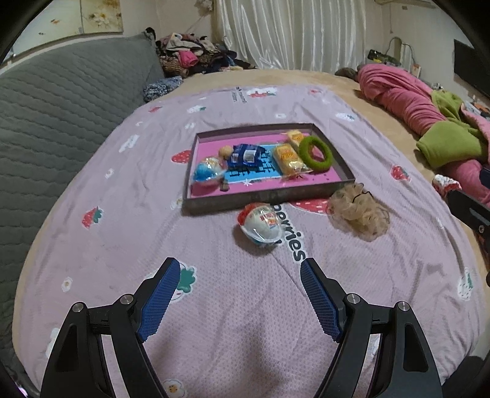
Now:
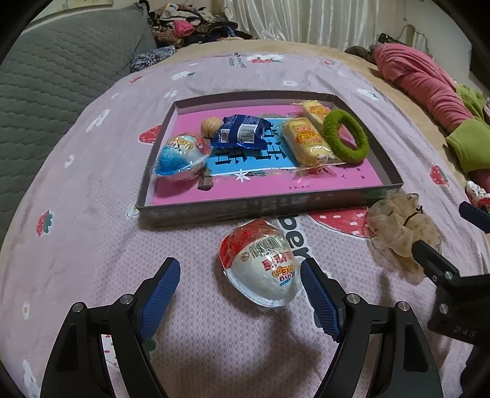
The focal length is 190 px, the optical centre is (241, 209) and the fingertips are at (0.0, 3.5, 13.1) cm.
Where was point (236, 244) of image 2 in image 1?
[246, 211]
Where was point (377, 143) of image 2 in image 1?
[339, 156]
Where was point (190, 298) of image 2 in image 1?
[218, 248]
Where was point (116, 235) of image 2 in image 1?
[164, 219]
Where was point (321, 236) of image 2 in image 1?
[297, 213]
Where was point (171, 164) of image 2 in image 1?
[205, 173]
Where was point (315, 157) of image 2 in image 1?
[292, 169]
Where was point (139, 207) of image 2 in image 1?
[185, 198]
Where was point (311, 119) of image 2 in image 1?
[292, 144]
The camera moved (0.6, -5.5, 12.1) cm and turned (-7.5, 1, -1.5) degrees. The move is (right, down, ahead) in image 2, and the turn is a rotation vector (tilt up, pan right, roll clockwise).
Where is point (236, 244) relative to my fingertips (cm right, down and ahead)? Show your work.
Same point in image 1: (246, 211)
Lens distortion: small
Without the rotation = (246, 211) rotated by (7.5, -1, 1.5) degrees = (243, 186)
Shift in y = 186 - 244 = -58 px
Pixels from centre = 186 - 209 = -23 px
Depth = (focal length × move down - pixels from centre × move ahead) / shift = (190 × (-5.5) - (-23) × 12.1) / (-58) = (-1045 - (-278.3)) / (-58) = -766.7 / (-58) = 13.2 cm
Right of the camera = (x - centre x) × depth / focal length = (236 - 241) × 13.2 / 190 = -0.3 cm
Down from the camera = (y - centre y) × depth / focal length = (244 - 209) × 13.2 / 190 = 2.4 cm
Offset = (right, down, depth) - fingertips = (-0.3, 2.4, 13.2) - (0.0, 3.5, 13.1) = (-0.3, -1.1, 0.1) cm
Would closing now pinch that exact spot? yes
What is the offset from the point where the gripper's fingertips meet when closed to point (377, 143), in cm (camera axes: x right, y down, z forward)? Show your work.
Same point in image 1: (339, 156)
Lens distortion: too large to triangulate
Estimated depth ≈ 20.7 cm
Right of the camera ≈ 19.3 cm
Down from the camera ≈ -9.5 cm
Offset = (right, down, depth) - fingertips = (19.3, -9.5, 20.7) - (0.0, 3.5, 13.1) = (19.3, -13.0, 7.6) cm
Would closing now pinch that exact spot? no
